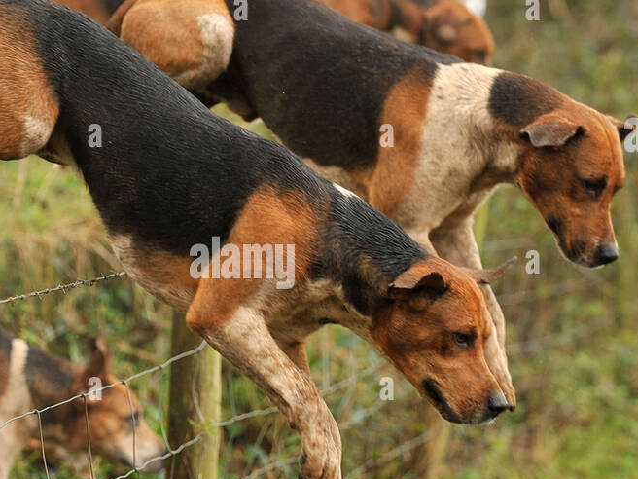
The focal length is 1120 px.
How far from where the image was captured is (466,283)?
10.9ft

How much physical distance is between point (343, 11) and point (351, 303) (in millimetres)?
2554

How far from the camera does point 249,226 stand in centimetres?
330

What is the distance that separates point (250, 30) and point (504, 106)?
102 cm

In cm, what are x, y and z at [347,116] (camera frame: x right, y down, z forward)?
(11, -46, 428)

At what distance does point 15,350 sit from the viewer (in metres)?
5.13

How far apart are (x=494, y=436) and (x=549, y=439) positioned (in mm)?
633

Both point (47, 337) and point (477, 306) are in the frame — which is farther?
point (47, 337)

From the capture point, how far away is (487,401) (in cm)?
317

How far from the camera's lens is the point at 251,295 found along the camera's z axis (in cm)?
326

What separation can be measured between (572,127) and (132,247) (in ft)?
5.13

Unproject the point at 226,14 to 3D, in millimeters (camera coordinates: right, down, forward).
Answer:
(-356, -857, 4317)

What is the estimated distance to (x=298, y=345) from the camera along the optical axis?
359 cm

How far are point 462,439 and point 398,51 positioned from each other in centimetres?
409

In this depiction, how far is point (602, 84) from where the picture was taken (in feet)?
37.8

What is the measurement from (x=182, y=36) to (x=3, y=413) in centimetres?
200

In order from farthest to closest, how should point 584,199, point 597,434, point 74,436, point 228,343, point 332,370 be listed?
point 597,434 → point 332,370 → point 74,436 → point 584,199 → point 228,343

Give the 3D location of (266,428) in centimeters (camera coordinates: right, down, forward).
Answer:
(-29, 107, 628)

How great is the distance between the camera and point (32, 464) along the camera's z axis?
5.88 meters

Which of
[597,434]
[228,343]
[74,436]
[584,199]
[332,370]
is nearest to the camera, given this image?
[228,343]

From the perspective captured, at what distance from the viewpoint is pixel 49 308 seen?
6.38 metres

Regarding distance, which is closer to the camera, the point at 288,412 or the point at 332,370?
the point at 288,412
